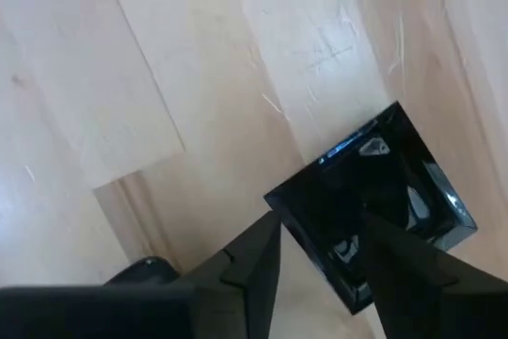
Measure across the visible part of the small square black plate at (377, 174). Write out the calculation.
Physical span ≈ 6.1 cm
Edge pixels: (310, 256), (438, 164)
Span in pixels = √((438 − 310)² + (256 − 164)²) = 158 px
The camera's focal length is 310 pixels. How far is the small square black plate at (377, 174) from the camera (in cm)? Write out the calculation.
Depth = focal length × physical span ÷ span in pixels = 310 × 6.1 ÷ 158 = 12.0 cm
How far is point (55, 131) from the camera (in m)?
0.125
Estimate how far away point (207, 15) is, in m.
0.123
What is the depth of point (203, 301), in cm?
3.8
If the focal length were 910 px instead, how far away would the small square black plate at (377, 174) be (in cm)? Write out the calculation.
Depth = focal length × physical span ÷ span in pixels = 910 × 6.1 ÷ 158 = 35.1 cm
